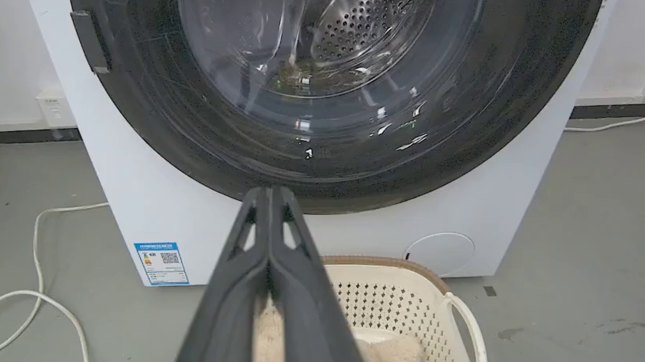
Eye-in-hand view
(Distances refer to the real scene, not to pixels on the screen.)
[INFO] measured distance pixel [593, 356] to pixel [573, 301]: 0.098 m
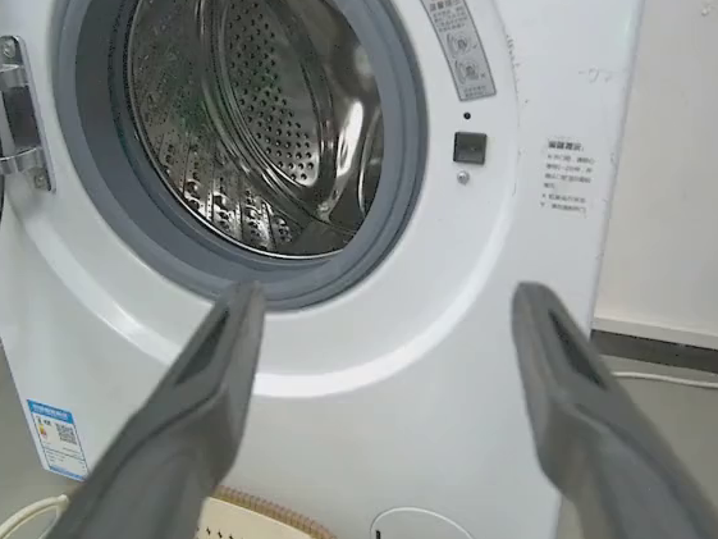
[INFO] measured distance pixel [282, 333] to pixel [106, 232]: 0.197 m
